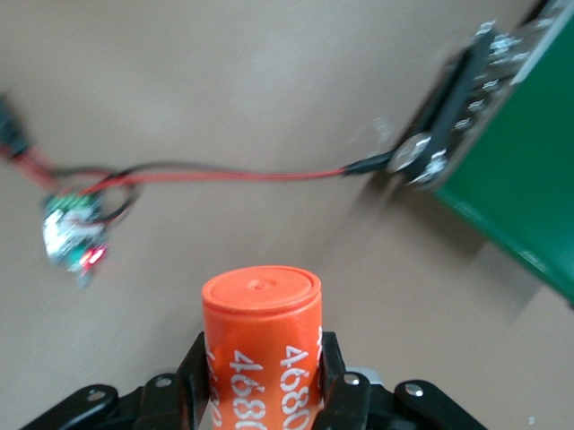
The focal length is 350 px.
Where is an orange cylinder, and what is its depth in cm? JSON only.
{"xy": [262, 311], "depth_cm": 11.4}
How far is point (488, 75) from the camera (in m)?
0.23
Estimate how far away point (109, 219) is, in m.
0.25
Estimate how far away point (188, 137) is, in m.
0.25
